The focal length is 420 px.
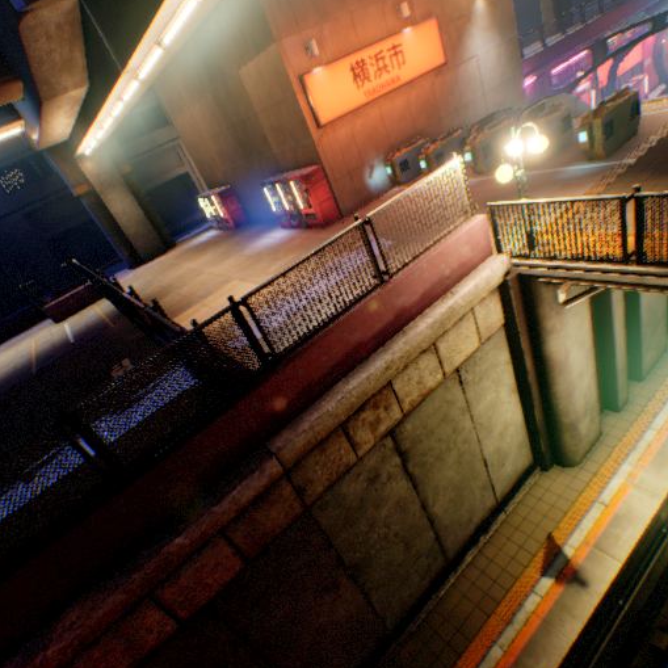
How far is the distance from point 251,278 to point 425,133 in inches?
382

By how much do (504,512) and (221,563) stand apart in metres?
7.62

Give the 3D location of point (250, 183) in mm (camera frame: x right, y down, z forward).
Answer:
(-3991, -7133, 20186)

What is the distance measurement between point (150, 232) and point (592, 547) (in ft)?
81.3

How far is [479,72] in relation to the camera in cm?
1858

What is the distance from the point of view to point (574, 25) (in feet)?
143

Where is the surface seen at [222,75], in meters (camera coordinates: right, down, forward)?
(-4.34, -10.02, 16.67)

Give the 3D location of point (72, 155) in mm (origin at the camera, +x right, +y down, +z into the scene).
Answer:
(-13481, -9175, 21975)

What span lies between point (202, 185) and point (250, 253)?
2297cm

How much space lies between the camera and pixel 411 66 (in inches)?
639

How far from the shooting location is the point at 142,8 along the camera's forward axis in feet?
25.8

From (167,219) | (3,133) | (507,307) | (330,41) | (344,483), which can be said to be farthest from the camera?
(167,219)

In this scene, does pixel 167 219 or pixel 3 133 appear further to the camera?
pixel 167 219

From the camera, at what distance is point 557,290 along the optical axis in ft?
25.8

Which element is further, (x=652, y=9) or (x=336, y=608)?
(x=652, y=9)

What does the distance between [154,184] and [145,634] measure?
35.3 metres

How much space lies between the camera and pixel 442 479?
9.05 meters

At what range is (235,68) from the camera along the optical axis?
1576 centimetres

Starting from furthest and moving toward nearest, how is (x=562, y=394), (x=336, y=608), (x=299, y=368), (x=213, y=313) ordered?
1. (x=213, y=313)
2. (x=562, y=394)
3. (x=336, y=608)
4. (x=299, y=368)

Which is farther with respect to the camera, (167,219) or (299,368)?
(167,219)

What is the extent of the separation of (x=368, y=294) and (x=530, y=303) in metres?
3.87

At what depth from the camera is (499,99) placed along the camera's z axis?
64.3 ft

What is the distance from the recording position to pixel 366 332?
23.7 feet
